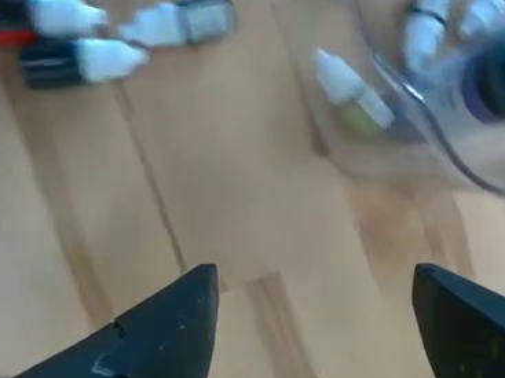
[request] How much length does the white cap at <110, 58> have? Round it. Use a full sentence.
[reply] The longest measurement of the white cap at <110, 58> is around 1 inch.
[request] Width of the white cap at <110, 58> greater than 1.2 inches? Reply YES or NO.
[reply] NO
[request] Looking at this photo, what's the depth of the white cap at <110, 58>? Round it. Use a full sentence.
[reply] The white cap at <110, 58> lies at roughly 7 inches from the camera.
